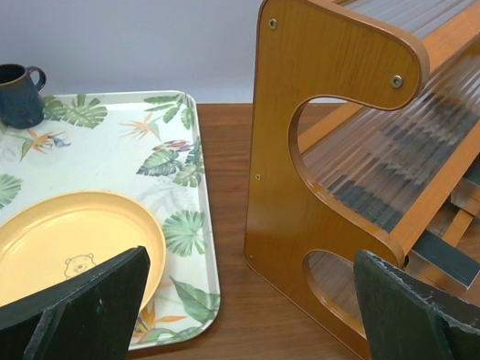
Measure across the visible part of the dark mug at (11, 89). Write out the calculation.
Actual size ≈ 9.2 cm
Opposite edges: (11, 64), (11, 126)
Size in the image = 126 - 64 = 62 px
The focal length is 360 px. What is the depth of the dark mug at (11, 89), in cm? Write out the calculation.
Depth = focal length × actual size / size in the image = 360 × 9.2 / 62 = 53.4 cm
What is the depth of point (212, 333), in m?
0.37
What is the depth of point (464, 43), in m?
0.22
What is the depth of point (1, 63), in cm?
58.5
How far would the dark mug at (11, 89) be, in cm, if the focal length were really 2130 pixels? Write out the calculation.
Depth = focal length × actual size / size in the image = 2130 × 9.2 / 62 = 316.1 cm
